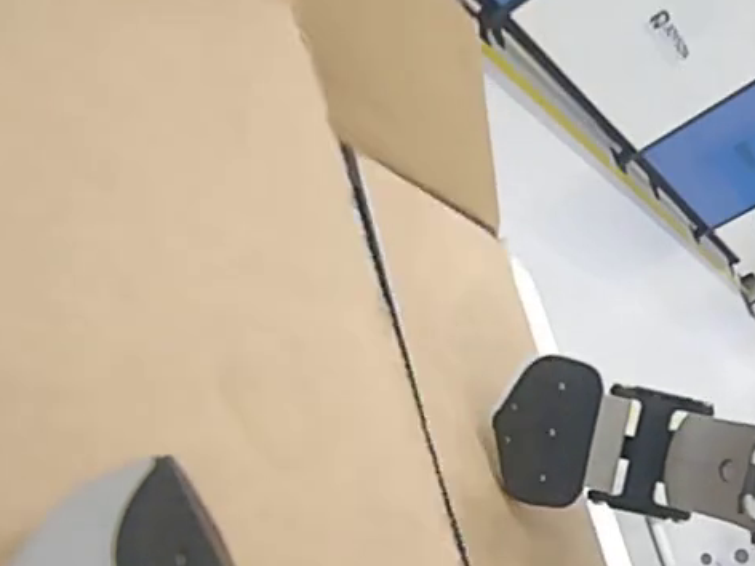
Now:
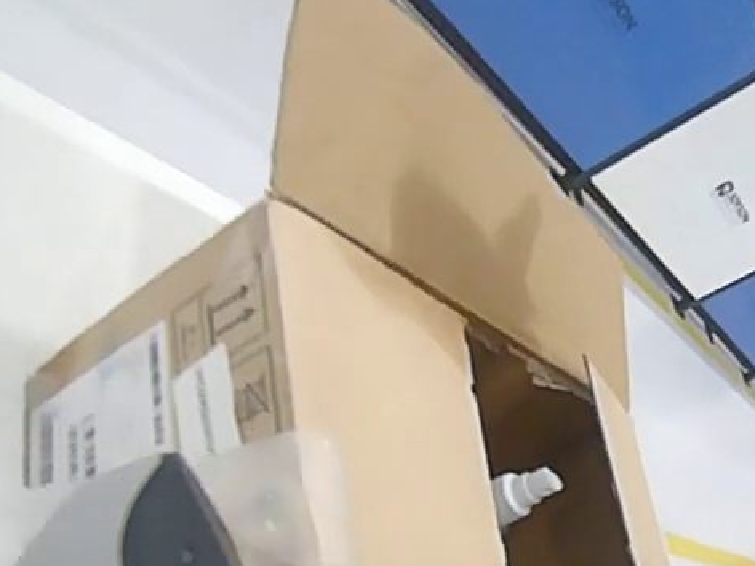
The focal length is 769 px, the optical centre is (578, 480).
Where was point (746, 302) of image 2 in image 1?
[691, 151]
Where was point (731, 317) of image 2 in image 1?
[676, 168]
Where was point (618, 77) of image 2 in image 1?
out of view
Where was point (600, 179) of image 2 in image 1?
[521, 15]
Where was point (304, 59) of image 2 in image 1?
out of view
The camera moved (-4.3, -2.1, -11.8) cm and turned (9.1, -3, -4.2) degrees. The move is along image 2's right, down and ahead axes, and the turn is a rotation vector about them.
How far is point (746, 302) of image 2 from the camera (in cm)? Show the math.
Match in image 1: (691, 151)
Lens distortion: small
Without the rotation = (691, 151) rotated by (-9.1, 3, 4.2) degrees = (744, 295)
Parallax in y = 295 - 302 = -7 px, too small to triangulate
Depth: about 445.7 cm
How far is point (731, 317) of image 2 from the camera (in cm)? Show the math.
Match in image 1: (676, 168)
Lens distortion: small
Without the rotation = (676, 168) rotated by (-9.1, 3, 4.2) degrees = (729, 310)
Parallax in y = 310 - 317 = -7 px, too small to triangulate
Depth: about 455.5 cm
